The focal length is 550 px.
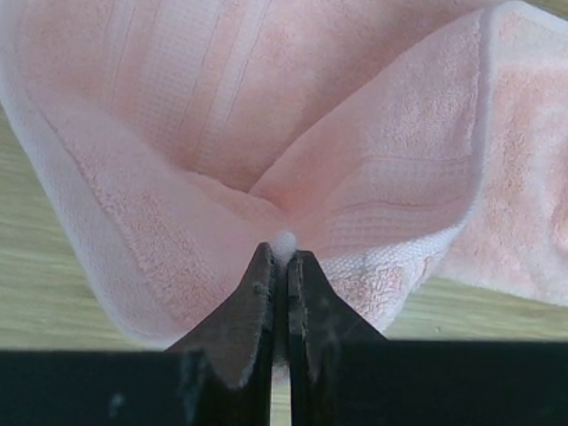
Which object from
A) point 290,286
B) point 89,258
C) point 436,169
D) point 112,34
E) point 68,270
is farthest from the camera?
point 68,270

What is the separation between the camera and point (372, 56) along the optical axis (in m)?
0.307

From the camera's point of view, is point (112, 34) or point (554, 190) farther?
point (554, 190)

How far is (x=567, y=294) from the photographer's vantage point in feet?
1.160

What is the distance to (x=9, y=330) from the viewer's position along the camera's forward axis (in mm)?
300

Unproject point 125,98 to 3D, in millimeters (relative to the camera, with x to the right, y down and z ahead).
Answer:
(-83, -60, 286)

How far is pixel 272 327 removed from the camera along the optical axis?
8.8cm

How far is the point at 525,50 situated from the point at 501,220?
0.330 feet

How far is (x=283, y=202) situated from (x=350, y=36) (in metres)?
0.101

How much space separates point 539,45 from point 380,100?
12.0 cm

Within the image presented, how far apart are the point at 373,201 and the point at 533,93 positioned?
0.531ft

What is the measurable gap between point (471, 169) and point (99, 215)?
0.149 meters

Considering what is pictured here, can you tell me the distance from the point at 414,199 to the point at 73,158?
13.9cm

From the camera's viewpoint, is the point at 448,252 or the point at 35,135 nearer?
the point at 35,135

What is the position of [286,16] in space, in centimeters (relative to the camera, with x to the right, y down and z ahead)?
(0.1, -10.7, 29.3)

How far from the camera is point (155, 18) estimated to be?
0.924ft

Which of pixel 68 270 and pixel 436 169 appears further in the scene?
pixel 68 270

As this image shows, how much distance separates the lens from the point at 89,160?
22.4 cm

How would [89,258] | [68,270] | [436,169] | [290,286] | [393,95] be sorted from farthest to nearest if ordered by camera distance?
[68,270] > [393,95] > [436,169] > [89,258] > [290,286]

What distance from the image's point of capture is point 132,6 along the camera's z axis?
278 millimetres

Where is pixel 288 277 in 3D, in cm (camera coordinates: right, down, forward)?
(0.1, 1.4, 11.8)

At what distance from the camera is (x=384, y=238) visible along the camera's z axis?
19.1 cm

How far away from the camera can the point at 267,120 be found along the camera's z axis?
0.303 m
